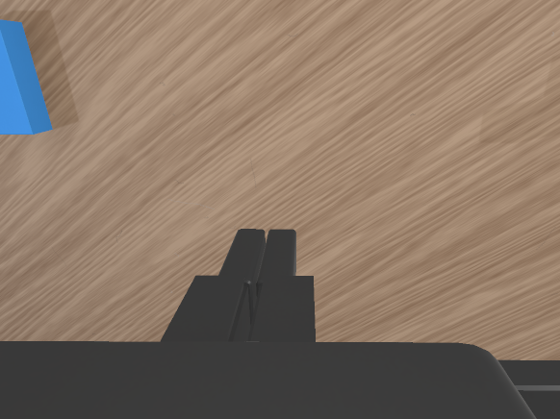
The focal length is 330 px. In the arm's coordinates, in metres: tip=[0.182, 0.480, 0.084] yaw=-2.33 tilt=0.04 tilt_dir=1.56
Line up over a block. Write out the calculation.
Block: pixel (19, 85)
Where the gripper would land: (287, 172)
Error right in the picture ≈ -0.136 m
Error up in the picture ≈ 0.050 m
Picture right, in the arm's axes = (cos(yaw), sin(yaw)) = (cos(-2.33), sin(-2.33)) = (-0.688, -0.725)
Picture up, in the arm's axes = (-sin(yaw), cos(yaw)) = (0.725, -0.688)
Move = error right · picture right + error up · picture up = -0.136 · (-0.688, -0.725) + 0.050 · (0.725, -0.688) = (0.130, 0.064) m
Target = tip + move = (0.182, 0.480) + (0.130, 0.064) = (0.312, 0.544) m
Distance to move = √(0.130² + 0.064²) = 0.145 m
Already lined up (within 0.02 m)? 0.145 ≥ 0.02, so no
